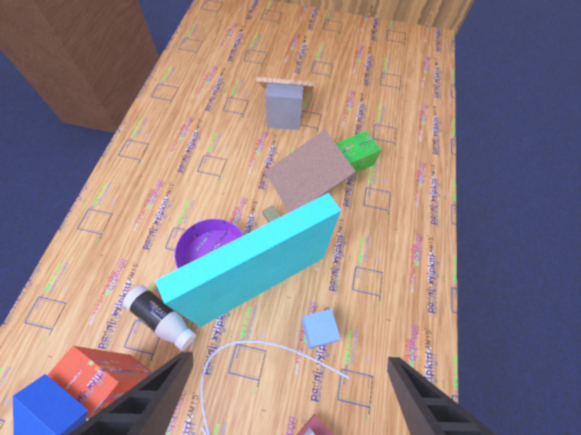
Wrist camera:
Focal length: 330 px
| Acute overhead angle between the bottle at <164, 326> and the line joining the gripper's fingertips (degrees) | 35 |
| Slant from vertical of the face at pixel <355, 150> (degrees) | 90 |
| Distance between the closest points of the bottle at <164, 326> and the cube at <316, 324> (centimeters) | 17.0 |
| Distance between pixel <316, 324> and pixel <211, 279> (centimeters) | 19.9 |
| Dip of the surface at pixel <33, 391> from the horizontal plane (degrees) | 40 |
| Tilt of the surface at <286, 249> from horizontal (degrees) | 90 |
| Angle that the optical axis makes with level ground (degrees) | 64 |
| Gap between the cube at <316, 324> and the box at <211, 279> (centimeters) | 7.4 |
